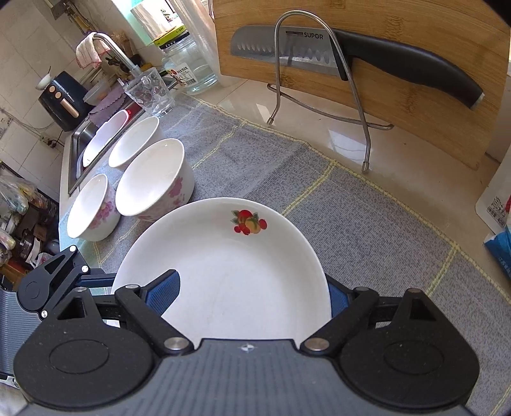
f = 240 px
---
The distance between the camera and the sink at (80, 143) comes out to 83.4 cm.
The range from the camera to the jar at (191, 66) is 39.9 cm.
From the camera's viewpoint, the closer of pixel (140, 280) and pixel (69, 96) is pixel (140, 280).
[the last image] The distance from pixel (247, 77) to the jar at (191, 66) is 19.4 cm.
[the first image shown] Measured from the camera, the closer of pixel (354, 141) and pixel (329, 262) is pixel (329, 262).
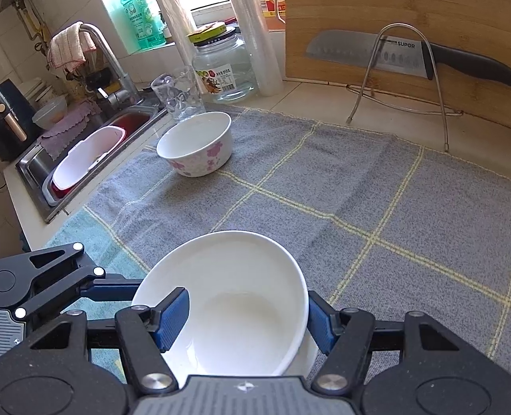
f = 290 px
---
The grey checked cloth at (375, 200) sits 30.4 cm from the camera.
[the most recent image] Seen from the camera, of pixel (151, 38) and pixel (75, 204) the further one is pixel (151, 38).
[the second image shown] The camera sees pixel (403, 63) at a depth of 31.3 cm.
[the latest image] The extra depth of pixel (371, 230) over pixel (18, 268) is 13.2 cm.
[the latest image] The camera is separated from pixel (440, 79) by 29.3 cm.
